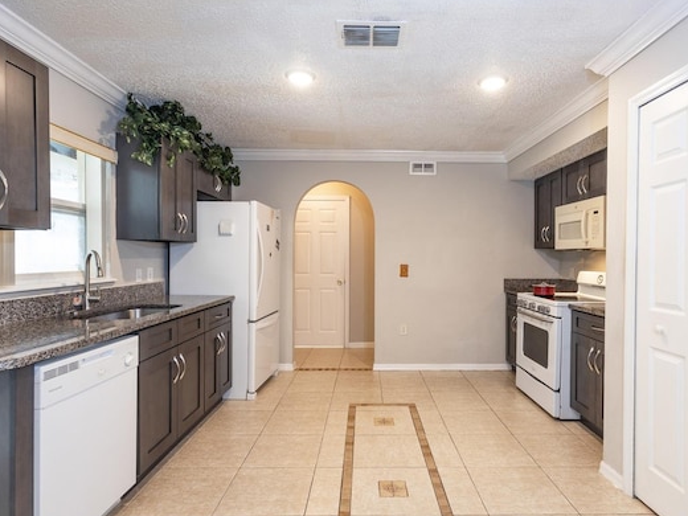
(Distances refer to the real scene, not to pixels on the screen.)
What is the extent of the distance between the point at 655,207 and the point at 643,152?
0.97 feet

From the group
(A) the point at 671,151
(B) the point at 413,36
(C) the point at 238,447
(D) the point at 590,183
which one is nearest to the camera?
(A) the point at 671,151

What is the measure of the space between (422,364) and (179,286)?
266 cm

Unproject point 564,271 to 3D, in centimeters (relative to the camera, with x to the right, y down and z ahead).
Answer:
(246, 15, 469)

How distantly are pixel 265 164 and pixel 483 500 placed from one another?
3.83m

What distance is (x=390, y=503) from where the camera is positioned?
2.20 meters

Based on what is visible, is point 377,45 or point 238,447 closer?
point 377,45

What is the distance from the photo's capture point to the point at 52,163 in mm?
2706

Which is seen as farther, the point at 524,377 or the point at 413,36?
the point at 524,377

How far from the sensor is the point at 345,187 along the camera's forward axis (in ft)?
20.0

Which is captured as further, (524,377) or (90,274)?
(524,377)

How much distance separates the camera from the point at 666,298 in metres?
1.93

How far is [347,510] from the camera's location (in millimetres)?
2162

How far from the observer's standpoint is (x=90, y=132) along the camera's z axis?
2.94 meters

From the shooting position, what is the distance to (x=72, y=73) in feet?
8.89

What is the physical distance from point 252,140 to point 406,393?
2.88m

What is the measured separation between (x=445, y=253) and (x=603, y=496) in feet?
9.62

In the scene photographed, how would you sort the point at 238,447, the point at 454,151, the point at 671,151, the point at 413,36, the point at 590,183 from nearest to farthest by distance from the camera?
the point at 671,151
the point at 413,36
the point at 238,447
the point at 590,183
the point at 454,151

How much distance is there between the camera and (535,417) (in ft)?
11.0

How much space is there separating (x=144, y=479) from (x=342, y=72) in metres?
2.66

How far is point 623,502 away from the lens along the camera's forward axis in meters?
2.14

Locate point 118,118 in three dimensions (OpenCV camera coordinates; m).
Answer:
(-1.61, -1.00, 3.24)

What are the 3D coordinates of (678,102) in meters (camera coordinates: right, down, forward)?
(1.51, -0.70, 1.87)
